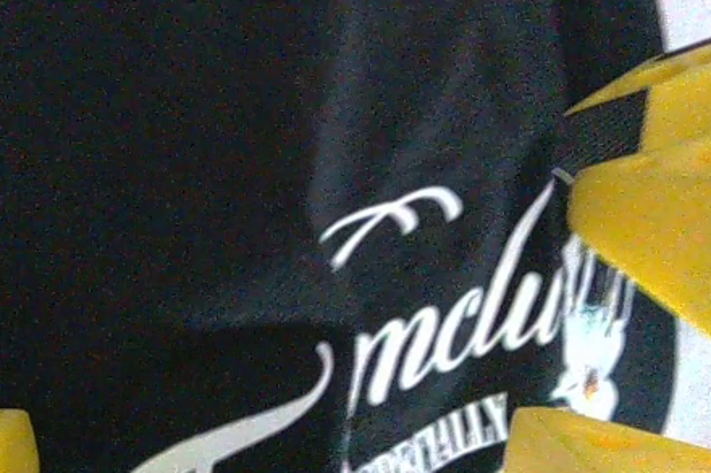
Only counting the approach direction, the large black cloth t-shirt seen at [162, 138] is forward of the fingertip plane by 37mm.
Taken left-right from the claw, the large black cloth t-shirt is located 19mm to the left.
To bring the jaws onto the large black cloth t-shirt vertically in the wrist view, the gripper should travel 34mm up.
